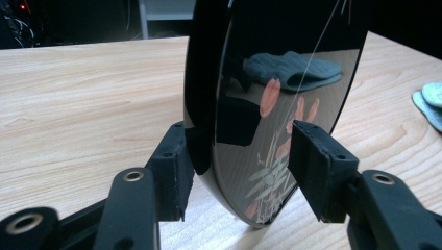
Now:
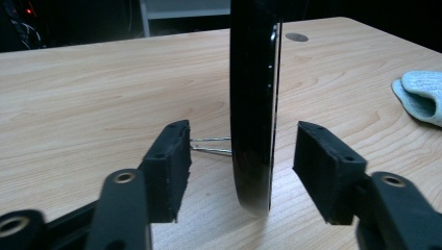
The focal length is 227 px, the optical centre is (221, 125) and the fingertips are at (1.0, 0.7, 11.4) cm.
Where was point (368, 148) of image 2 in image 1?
[400, 166]
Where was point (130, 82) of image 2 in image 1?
[139, 87]
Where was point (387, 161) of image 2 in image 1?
[423, 182]
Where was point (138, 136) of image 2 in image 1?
[150, 149]
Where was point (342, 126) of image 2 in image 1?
[369, 141]
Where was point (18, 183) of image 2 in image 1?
[14, 204]
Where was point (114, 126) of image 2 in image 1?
[123, 136]
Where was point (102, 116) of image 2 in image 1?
[110, 124]
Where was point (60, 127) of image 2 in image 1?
[63, 136]
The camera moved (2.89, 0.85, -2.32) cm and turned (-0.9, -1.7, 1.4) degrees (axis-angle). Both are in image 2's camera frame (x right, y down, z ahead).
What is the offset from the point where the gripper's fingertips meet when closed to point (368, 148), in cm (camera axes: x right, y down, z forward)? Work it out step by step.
In image 1: (400, 166)
Lens distortion: small
Corrected for the turn = (400, 166) rotated by (0.9, 1.7, -1.4) degrees = (412, 159)
Disparity in x = 412 - 368 = 44 px
Pixels from centre = 412 - 221 = 191 px
Depth = (focal length * move right - pixels from centre * move ahead) / disparity = (227 * 2.89 - 191 * (-2.32)) / 44 = (656.03 - (-443.12)) / 44 = 1099.15 / 44 = 25.0 cm
Right of the camera: about 16.4 cm
Down from the camera: about 2.6 cm
Offset = (right, down, depth) - fingertips = (16.4, 2.6, 25.0) - (1.0, 0.7, 11.4) = (15.4, 1.9, 13.6) cm
If I closed now, would that point be between the fingertips? no
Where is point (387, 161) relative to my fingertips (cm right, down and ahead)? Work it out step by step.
In image 1: (423, 182)
Lens distortion: small
Corrected for the turn = (423, 182) rotated by (0.9, 1.7, -1.4) degrees = (436, 175)
Disparity in x = 436 - 387 = 49 px
Pixels from centre = 436 - 221 = 215 px
Depth = (focal length * move right - pixels from centre * move ahead) / disparity = (227 * 2.89 - 215 * (-2.32)) / 49 = (656.03 - (-498.8)) / 49 = 1154.83 / 49 = 23.6 cm
Right of the camera: about 17.4 cm
Down from the camera: about 3.9 cm
Offset = (right, down, depth) - fingertips = (17.4, 3.9, 23.6) - (1.0, 0.7, 11.4) = (16.4, 3.2, 12.2) cm
If I closed now, would that point be between the fingertips? no
